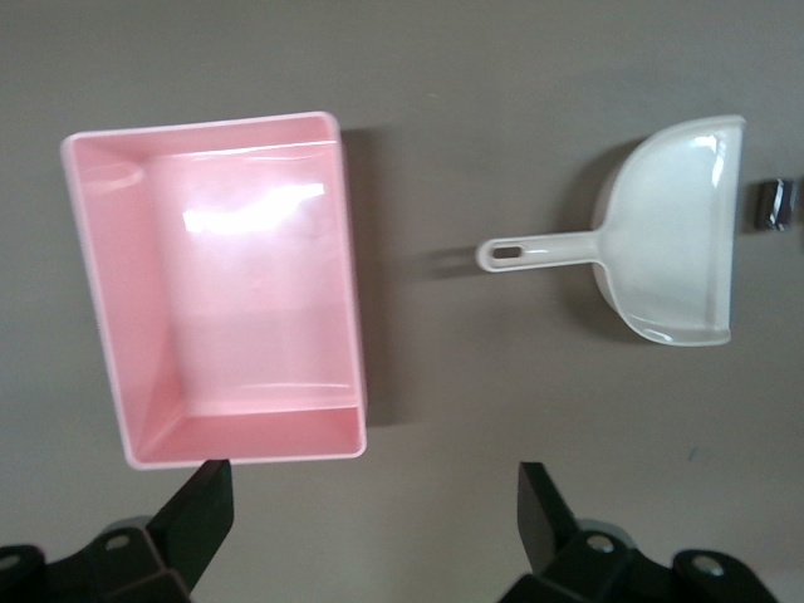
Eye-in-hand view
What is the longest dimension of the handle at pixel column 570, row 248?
127 mm
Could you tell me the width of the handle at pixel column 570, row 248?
32 mm
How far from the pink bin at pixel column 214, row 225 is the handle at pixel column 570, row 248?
385 mm
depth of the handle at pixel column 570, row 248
506 mm
